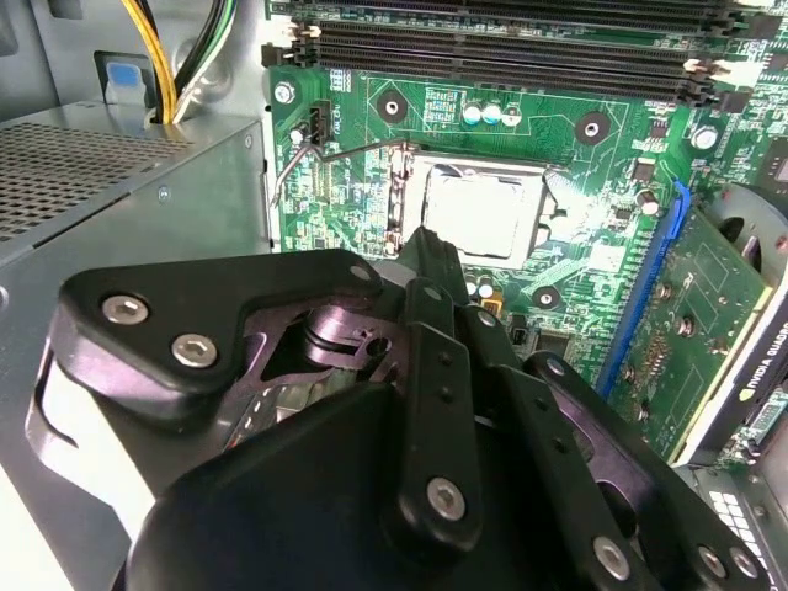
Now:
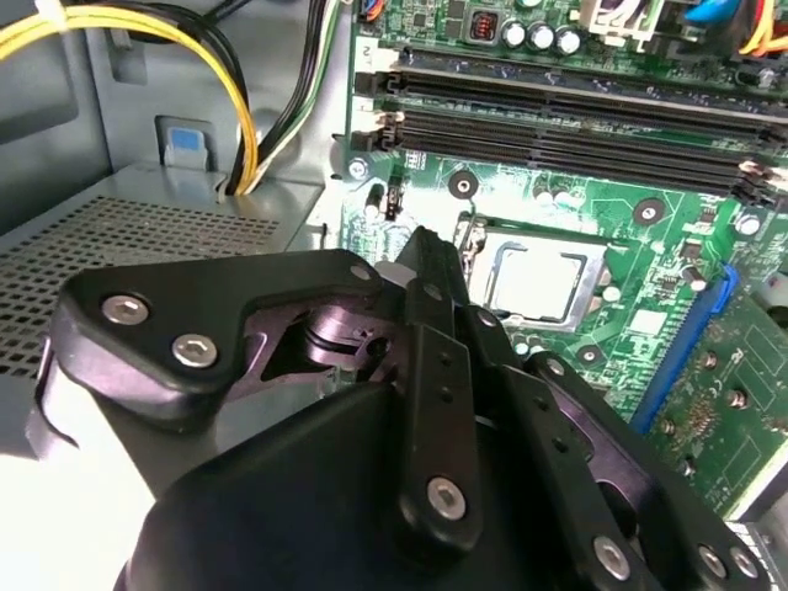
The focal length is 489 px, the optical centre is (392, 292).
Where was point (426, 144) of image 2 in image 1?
[347, 60]
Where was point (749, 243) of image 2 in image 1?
[708, 160]
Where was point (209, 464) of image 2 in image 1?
on the gripper
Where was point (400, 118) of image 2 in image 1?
[315, 32]
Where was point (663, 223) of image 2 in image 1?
[609, 141]
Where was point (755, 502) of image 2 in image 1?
[703, 442]
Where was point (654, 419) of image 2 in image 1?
[619, 368]
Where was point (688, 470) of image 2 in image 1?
[642, 415]
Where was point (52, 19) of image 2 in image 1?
out of view
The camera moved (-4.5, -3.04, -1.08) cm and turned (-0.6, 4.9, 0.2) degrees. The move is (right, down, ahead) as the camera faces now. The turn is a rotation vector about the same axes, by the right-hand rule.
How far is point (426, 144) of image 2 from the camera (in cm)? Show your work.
In image 1: (347, 60)
Lens distortion: small
Without the rotation = (347, 60) rotated by (0.6, -4.9, -0.2) degrees = (303, 51)
Disparity in x = 303 - 426 = -123 px
Pixels from centre = 303 - 392 = -89 px
Depth = (focal length × move right - pixels from centre × move ahead) / disparity = (489 × (-4.5) - (-89) × (-1.08)) / (-123) = (-2200.5 - 96.12) / (-123) = -2296.62 / (-123) = 18.7 cm
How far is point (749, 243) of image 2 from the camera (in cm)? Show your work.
In image 1: (708, 160)
Lens distortion: small
Without the rotation = (708, 160) rotated by (0.6, -4.9, -0.2) degrees = (652, 160)
Disparity in x = 652 - 749 = -97 px
Pixels from centre = 652 - 392 = 260 px
Depth = (focal length × move right - pixels from centre × move ahead) / disparity = (489 × (-4.5) - 260 × (-1.08)) / (-97) = (-2200.5 - (-280.8)) / (-97) = -1919.7 / (-97) = 19.8 cm
